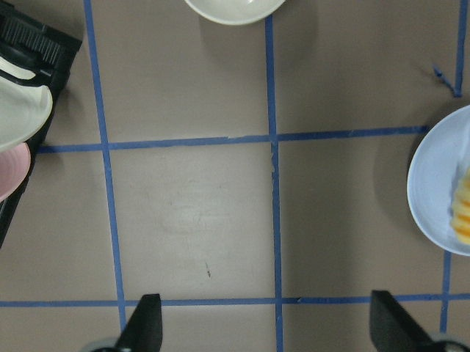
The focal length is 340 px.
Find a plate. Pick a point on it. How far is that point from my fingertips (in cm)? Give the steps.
Where the fingertips would meet: at (263, 299), depth ≈ 16.0 cm
Plate: at (441, 159), depth ≈ 45.5 cm
Ahead = object depth - fingertip depth = 45.5 - 16.0 = 29.5 cm
Right of the fingertips ≈ 26.2 cm
Down from the fingertips ≈ -8.1 cm
Total distance = √(ahead² + right² + down²) = √(29.5² + 26.2² + (-8.1)²) = 40.3 cm
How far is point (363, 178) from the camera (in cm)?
46.9
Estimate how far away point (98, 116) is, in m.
0.477
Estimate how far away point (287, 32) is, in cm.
44.2
